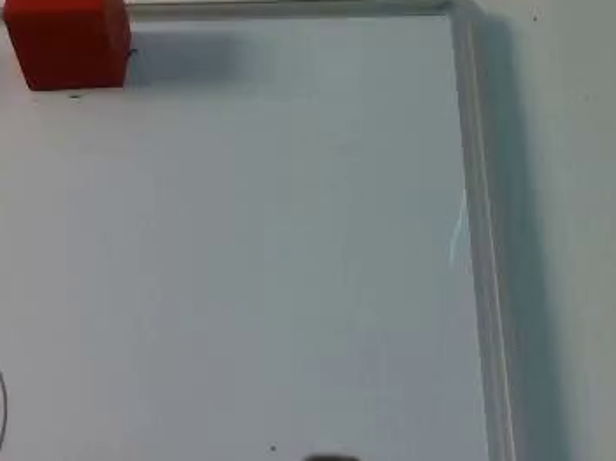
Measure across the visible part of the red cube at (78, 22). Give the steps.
True size ≈ 6.1 cm
Opposite edges: (8, 25), (127, 20)
Size in pixels = sqrt((127 - 8)^2 + (25 - 20)^2) = 119 px
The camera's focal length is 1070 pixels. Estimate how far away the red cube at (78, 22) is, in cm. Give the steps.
Distance from the camera = focal length * true size / size in pixels = 1070 * 6.1 / 119 = 54.8 cm
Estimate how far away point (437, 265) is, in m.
0.483
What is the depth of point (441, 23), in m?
0.600
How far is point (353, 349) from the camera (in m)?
0.453
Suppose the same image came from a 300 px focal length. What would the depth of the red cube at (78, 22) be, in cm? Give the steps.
Distance from the camera = focal length * true size / size in pixels = 300 * 6.1 / 119 = 15.4 cm
